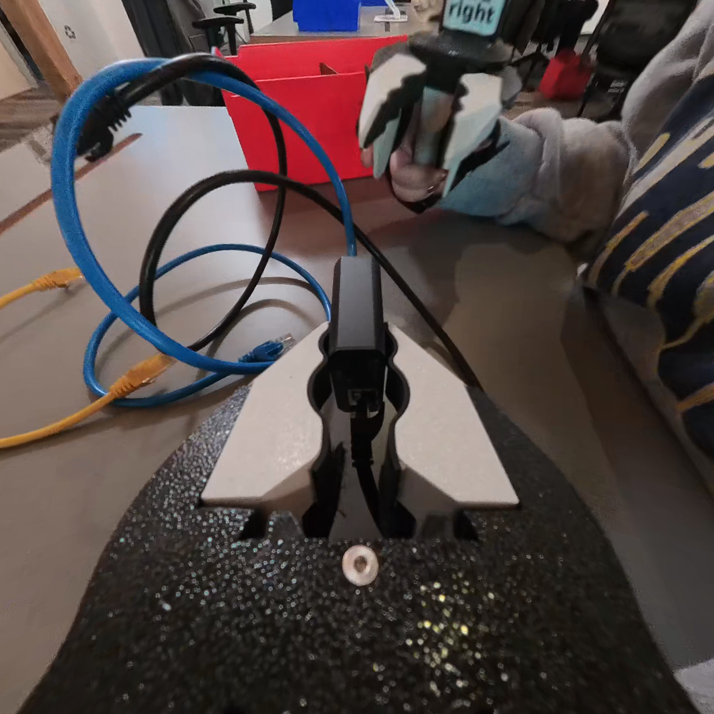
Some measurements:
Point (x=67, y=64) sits 94.1 inches from the camera.
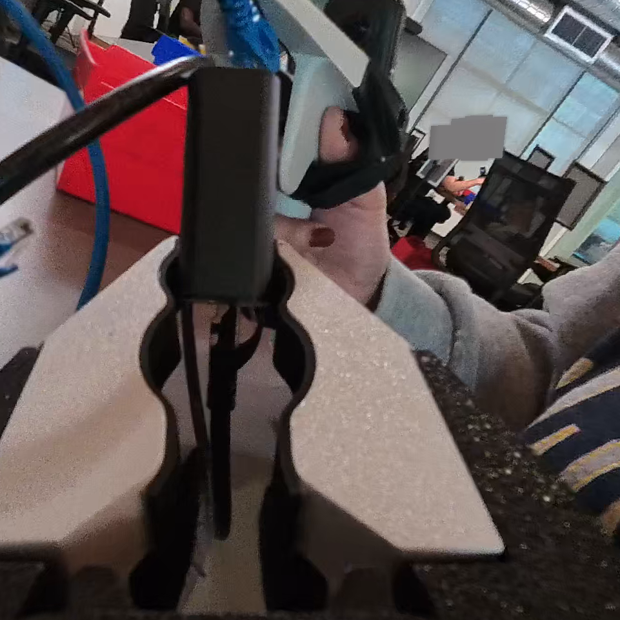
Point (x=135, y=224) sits 16.5 inches from the camera.
